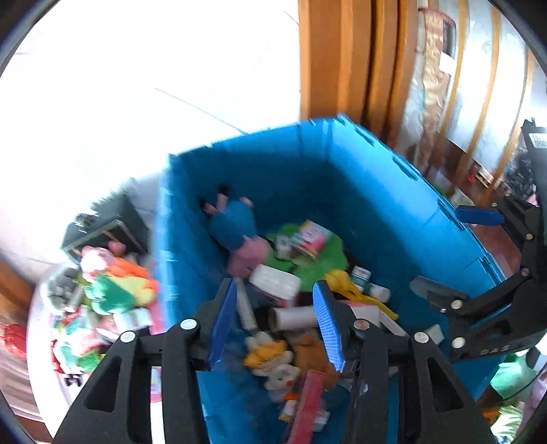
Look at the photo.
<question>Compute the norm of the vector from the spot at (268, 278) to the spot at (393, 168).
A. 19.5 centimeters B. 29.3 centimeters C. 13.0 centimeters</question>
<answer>B</answer>
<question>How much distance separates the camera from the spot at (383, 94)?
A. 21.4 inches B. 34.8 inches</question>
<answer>A</answer>
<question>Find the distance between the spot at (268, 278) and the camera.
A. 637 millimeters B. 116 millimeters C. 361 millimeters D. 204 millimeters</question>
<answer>C</answer>
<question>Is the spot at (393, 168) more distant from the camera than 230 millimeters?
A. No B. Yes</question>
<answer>B</answer>
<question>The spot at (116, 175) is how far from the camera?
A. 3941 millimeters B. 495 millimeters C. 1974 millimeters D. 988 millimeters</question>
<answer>B</answer>
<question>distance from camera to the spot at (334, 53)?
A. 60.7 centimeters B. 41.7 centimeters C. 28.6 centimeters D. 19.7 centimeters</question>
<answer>B</answer>
